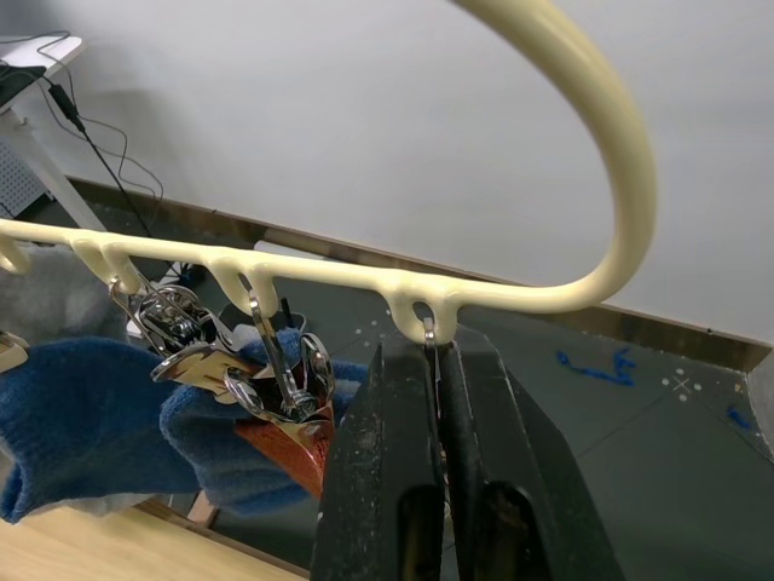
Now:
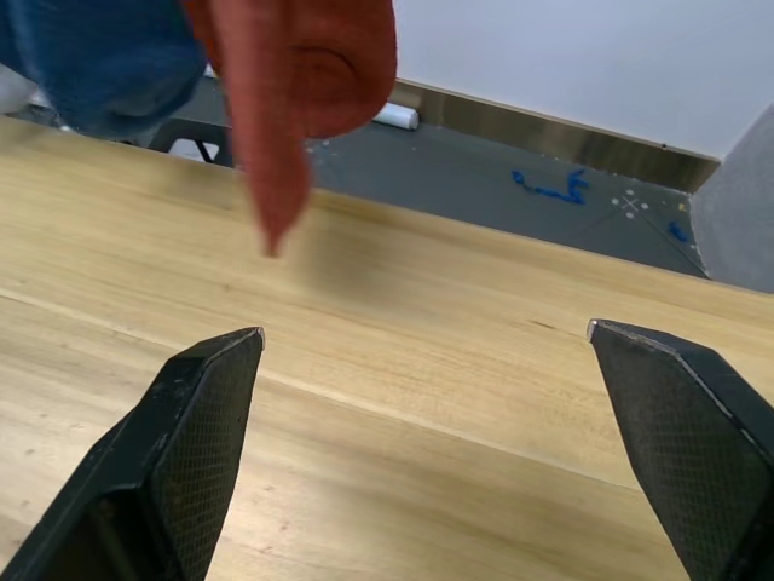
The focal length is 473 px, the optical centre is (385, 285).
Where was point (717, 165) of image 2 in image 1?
[768, 350]
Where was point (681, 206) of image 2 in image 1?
[737, 387]
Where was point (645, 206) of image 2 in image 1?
[698, 387]
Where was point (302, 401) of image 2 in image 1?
out of view
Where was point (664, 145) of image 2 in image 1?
[710, 330]
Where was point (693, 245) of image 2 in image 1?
[758, 432]
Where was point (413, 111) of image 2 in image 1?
hidden
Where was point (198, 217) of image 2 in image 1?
out of view
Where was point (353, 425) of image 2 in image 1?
out of view
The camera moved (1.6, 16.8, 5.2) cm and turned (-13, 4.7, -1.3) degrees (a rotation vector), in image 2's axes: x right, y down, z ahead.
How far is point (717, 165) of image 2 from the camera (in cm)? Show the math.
Match in image 1: (768, 350)
Lens distortion: too large to triangulate
Depth by eye ≈ 93.3 cm
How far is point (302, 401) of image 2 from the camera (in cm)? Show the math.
Match in image 1: out of view, so can't triangulate
Depth by eye ≈ 18.2 cm
